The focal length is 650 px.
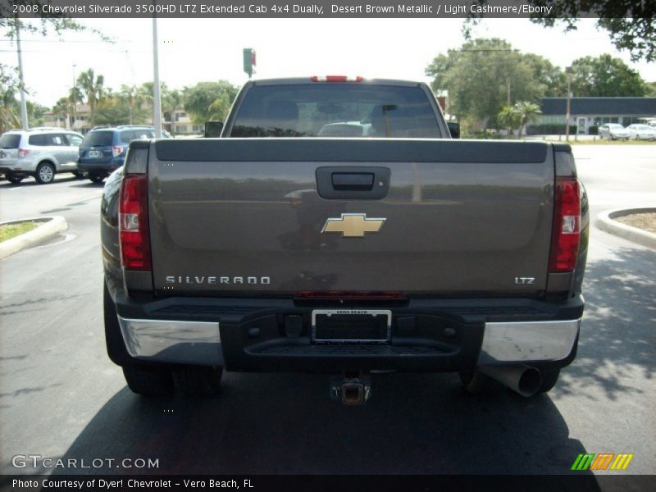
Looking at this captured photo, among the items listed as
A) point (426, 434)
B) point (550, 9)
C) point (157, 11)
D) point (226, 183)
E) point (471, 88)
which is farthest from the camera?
point (471, 88)

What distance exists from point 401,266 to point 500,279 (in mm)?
479

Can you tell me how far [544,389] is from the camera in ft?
12.6

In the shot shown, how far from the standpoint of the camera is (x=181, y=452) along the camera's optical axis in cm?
340

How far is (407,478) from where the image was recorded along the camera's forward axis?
123 inches

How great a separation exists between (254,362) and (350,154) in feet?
3.50

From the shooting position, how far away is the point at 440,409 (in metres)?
3.96

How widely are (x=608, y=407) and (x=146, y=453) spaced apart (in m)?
2.75

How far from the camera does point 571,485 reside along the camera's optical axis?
10.1 feet

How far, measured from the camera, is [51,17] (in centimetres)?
853

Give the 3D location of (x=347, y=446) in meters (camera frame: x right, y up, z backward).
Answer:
(0.10, -1.08, -3.47)

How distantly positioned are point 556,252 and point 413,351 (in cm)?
82

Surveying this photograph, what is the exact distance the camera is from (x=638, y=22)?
29.3 ft

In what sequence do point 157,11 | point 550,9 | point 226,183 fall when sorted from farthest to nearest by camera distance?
point 157,11 → point 550,9 → point 226,183

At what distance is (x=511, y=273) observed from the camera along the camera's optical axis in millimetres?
3057

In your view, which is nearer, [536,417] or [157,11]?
[536,417]

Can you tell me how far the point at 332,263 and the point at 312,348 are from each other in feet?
1.35

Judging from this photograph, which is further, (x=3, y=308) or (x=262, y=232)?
(x=3, y=308)

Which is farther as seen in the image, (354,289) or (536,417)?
(536,417)

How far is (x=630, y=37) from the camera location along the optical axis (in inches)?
362

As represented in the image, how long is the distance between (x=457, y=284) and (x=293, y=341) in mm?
822

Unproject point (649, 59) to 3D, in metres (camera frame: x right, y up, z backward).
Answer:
(4.67, 2.71, -9.37)

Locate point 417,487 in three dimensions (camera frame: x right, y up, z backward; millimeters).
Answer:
(425, -1142, -3051)
